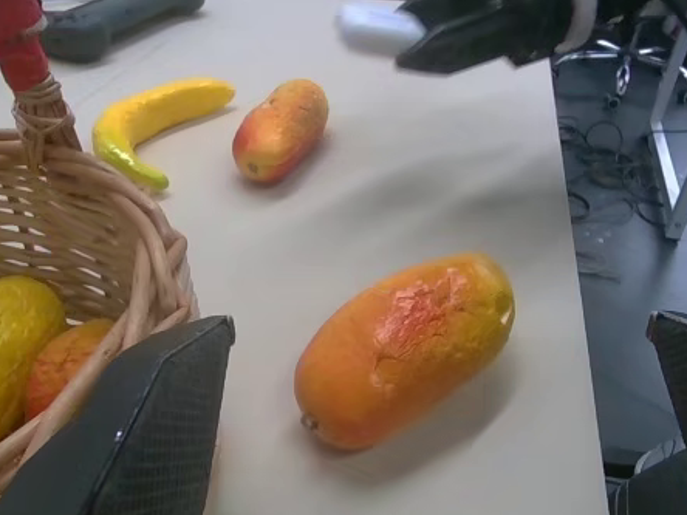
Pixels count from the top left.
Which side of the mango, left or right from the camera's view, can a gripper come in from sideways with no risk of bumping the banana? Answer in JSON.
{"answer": "right"}
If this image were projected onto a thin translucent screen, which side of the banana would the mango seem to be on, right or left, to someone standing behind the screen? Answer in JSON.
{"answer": "left"}
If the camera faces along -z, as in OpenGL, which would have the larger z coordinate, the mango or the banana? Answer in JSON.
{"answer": "the mango"}
